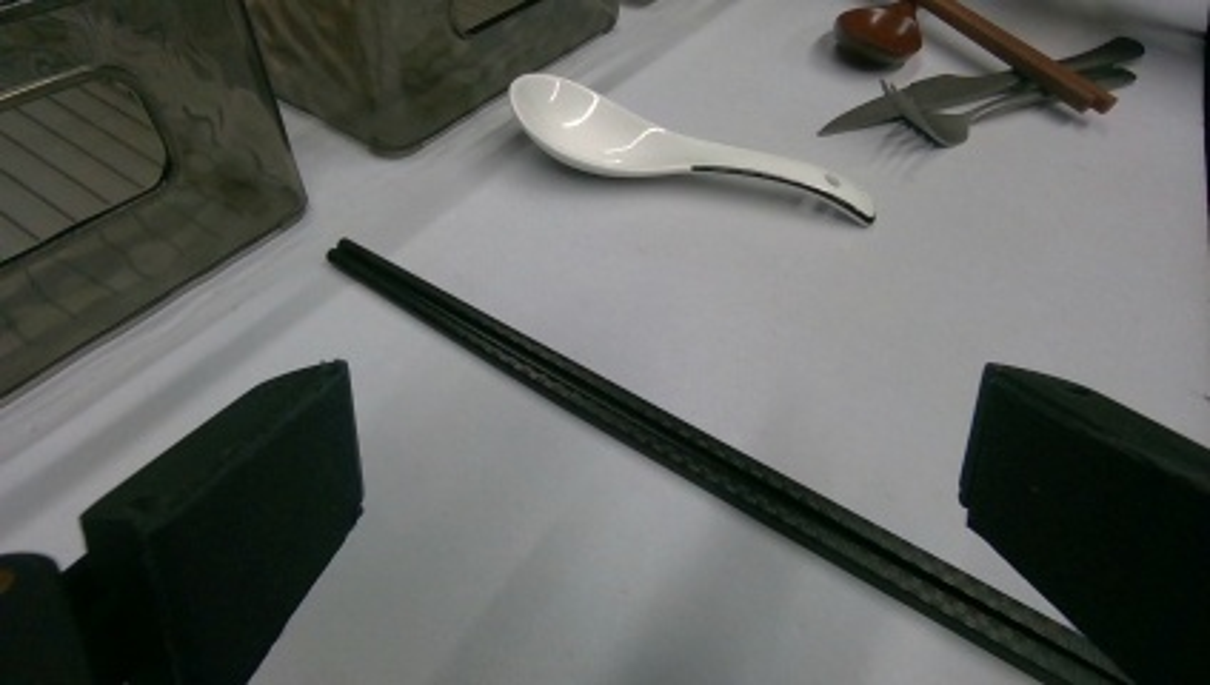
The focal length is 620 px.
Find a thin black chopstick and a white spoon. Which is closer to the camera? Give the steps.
Thin black chopstick: at (1051, 652), depth ≈ 13.3 cm
White spoon: at (589, 135), depth ≈ 21.4 cm
Compare the depths: 13.3 < 21.4
Closer: thin black chopstick
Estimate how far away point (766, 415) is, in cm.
16.8
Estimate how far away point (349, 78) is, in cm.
20.1
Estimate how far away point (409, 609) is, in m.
0.129
